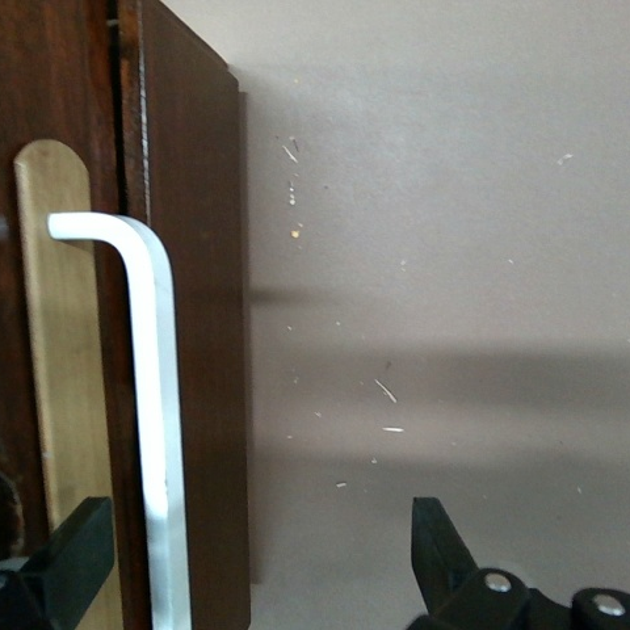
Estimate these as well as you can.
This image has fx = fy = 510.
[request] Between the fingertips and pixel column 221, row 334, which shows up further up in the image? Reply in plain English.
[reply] Pixel column 221, row 334 is further up in the image.
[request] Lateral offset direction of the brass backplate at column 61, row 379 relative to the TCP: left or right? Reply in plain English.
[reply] Confirmed: left.
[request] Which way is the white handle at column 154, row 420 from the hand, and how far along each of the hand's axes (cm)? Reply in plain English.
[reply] Go 3.1 centimetres to the left, 3.3 centimetres up and 1.0 centimetres back.
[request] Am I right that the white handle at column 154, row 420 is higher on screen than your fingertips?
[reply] Yes.
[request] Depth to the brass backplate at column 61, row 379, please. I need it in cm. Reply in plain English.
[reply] The brass backplate at column 61, row 379 sits about 15.3 centimetres away.
